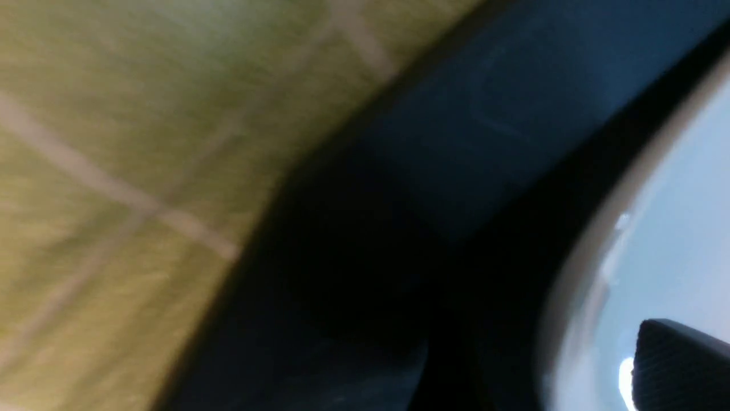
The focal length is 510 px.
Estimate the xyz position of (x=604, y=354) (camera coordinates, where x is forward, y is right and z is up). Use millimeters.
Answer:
(123, 56, -34)

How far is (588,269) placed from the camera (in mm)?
108

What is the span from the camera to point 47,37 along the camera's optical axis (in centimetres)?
6.1

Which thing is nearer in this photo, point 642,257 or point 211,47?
point 211,47

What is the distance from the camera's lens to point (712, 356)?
97mm

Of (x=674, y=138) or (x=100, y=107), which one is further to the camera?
(x=674, y=138)

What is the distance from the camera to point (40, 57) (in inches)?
2.41

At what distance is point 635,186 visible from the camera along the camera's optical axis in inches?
4.15

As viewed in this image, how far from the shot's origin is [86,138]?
67 mm

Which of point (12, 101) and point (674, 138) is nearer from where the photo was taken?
point (12, 101)

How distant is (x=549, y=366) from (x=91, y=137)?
0.098m

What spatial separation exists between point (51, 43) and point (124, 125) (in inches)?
0.49

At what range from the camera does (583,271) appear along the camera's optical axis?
0.108 metres

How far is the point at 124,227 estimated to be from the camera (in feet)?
0.245

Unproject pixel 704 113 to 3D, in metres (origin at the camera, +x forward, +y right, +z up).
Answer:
(0.101, 0.066, 0.019)

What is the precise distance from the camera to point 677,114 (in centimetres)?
10.3

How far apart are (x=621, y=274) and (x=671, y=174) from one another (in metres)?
0.023

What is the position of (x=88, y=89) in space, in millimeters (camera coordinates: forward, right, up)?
(65, -35, 15)
